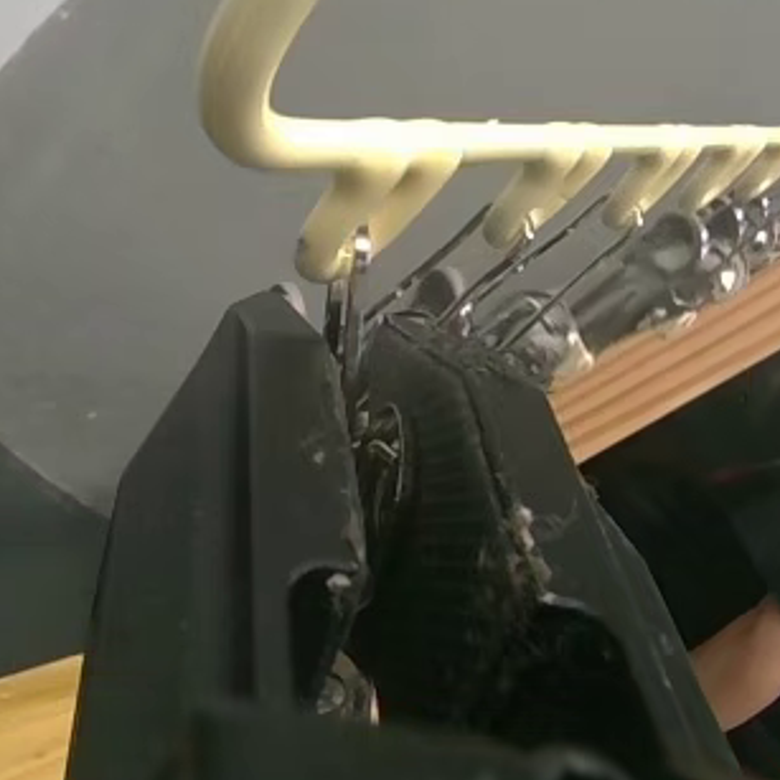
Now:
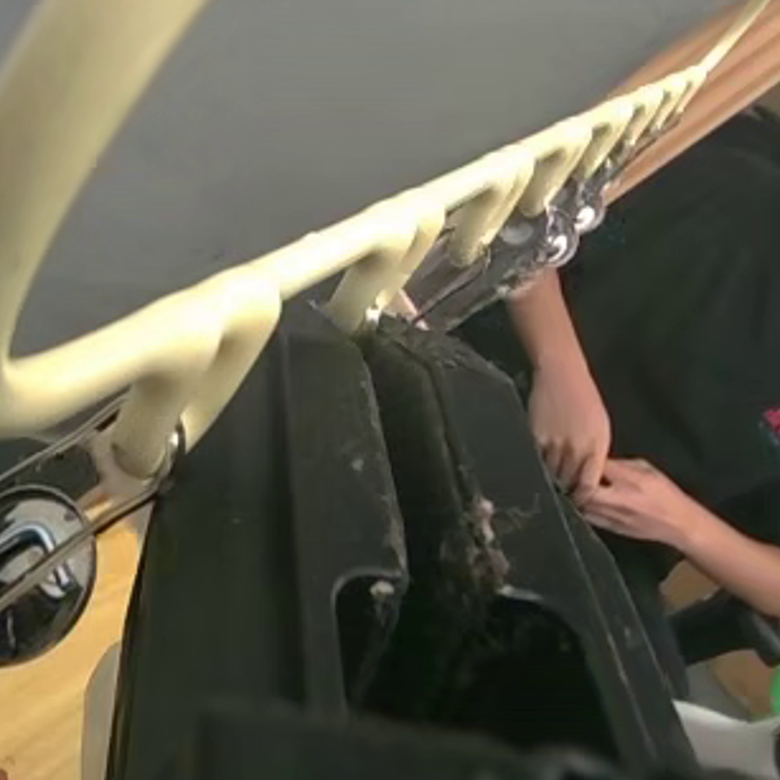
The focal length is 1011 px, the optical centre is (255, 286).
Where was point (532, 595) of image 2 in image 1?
on the gripper
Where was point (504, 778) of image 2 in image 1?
on the gripper
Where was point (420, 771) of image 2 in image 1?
on the gripper
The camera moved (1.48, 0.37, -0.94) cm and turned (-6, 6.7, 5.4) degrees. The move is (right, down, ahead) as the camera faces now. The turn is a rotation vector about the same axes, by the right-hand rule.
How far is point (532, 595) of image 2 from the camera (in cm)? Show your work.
In image 1: it moves with the camera, so can't triangulate
Depth ≈ 6.2 cm
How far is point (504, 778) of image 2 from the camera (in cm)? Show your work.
In image 1: it moves with the camera, so can't triangulate
Depth ≈ 5.1 cm
